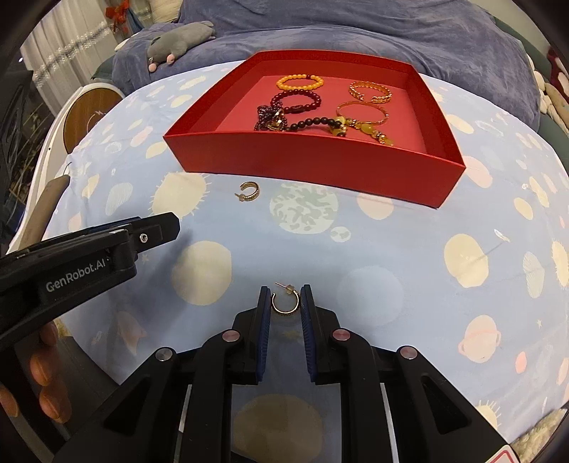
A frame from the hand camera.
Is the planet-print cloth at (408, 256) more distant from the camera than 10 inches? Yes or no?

No.

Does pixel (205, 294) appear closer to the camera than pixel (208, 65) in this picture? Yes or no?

Yes.

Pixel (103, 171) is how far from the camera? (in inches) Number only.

9

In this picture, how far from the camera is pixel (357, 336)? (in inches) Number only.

3

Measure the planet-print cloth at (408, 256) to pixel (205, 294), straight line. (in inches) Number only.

6

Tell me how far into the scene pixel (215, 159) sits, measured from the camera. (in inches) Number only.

7

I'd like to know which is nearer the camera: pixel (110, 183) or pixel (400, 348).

pixel (400, 348)

